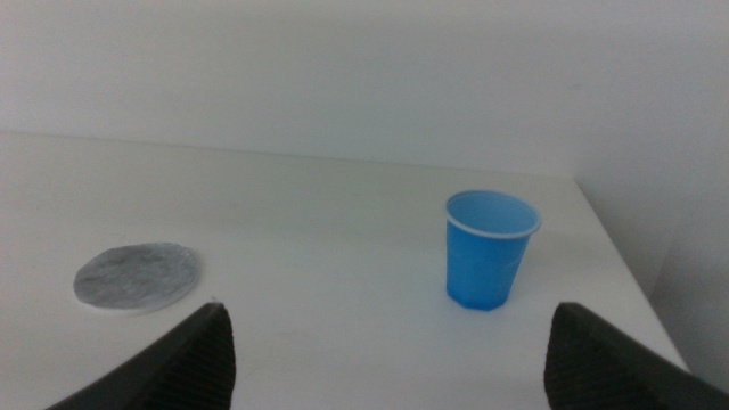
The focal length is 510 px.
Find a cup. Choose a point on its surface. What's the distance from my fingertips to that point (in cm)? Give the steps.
Where the fingertips would meet: at (388, 346), depth ≈ 11.9 cm
Cup: at (494, 221), depth ≈ 40.3 cm
Forward = object depth - fingertip depth = 40.3 - 11.9 = 28.4 cm
Right of the fingertips ≈ 10.1 cm
Down from the fingertips ≈ -2.1 cm
Distance = sqrt(forward^2 + right^2 + down^2) = sqrt(28.4^2 + 10.1^2 + (-2.1)^2) = 30.2 cm
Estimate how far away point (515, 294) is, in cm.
42.2
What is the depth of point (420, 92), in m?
0.603
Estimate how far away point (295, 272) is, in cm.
43.2
